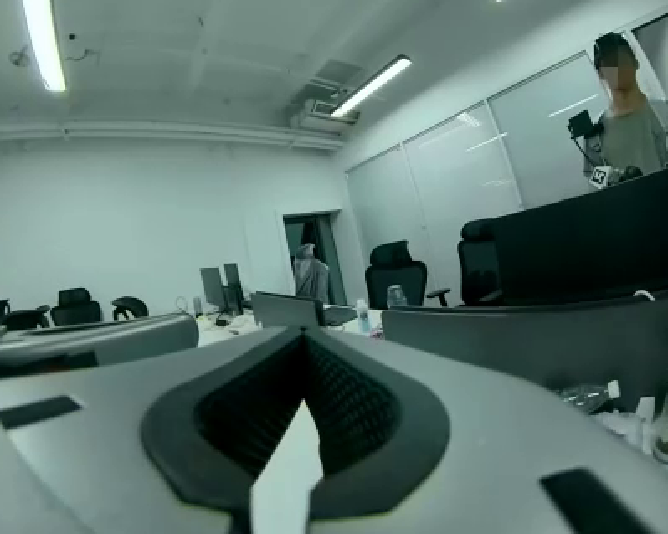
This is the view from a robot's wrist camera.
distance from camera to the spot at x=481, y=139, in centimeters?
approximately 227.8 cm
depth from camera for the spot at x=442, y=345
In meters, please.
approximately 0.657 m
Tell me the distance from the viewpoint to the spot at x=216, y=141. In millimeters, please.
approximately 2821 mm
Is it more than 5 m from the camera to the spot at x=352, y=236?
no
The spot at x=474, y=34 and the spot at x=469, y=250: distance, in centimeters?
approximately 232.8 cm
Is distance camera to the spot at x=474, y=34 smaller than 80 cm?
no
